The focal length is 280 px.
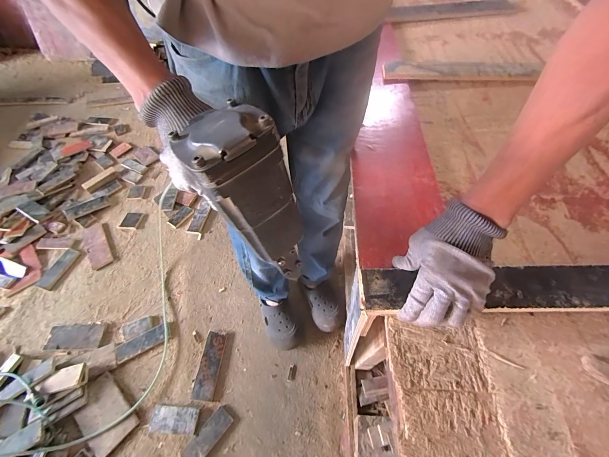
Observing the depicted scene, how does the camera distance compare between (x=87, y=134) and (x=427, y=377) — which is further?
(x=87, y=134)

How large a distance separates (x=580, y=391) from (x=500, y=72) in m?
0.685

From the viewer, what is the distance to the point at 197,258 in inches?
47.19

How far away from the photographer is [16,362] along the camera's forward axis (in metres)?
0.968

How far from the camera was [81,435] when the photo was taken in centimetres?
84.3

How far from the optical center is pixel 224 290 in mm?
1113

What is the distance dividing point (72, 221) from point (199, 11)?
142.6cm

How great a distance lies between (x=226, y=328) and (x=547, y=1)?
152.6 centimetres

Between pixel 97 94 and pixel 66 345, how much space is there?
76.12 inches

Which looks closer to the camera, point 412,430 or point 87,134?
point 412,430

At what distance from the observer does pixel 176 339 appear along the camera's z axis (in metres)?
1.006

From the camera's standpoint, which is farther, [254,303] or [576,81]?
[254,303]

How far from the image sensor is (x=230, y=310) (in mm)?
1063

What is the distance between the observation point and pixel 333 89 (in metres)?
0.441

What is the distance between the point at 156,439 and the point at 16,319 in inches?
29.86

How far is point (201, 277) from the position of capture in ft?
3.768

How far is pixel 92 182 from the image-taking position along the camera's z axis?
58.83 inches

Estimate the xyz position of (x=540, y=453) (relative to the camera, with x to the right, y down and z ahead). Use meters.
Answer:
(0.258, 0.245, 0.302)

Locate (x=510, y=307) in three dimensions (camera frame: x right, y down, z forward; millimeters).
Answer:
(274, 105, 367)

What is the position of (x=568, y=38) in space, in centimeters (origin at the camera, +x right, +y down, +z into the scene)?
(24.5, -17.6, 25.6)

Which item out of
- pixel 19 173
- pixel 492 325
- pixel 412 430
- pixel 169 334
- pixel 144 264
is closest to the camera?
pixel 412 430

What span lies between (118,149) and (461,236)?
74.88 inches

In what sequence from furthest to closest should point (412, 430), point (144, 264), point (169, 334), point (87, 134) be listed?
point (87, 134) > point (144, 264) > point (169, 334) > point (412, 430)
